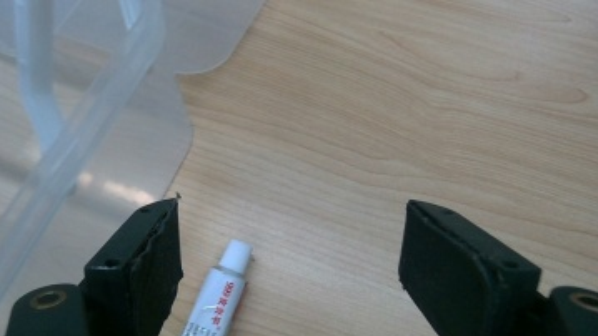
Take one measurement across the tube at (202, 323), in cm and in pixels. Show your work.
True size ≈ 1.9 cm
Opposite edges: (190, 317), (225, 334)
Size in the image = √((225 - 190)² + (334 - 317)²) = 39 px
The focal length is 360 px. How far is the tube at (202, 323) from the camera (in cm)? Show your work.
Distance from the camera = focal length × true size / size in the image = 360 × 1.9 / 39 = 17.5 cm
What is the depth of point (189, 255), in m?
0.211
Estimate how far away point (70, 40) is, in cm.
26.3
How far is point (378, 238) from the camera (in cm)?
21.0
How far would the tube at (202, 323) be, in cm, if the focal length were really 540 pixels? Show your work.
Distance from the camera = focal length × true size / size in the image = 540 × 1.9 / 39 = 26.3 cm
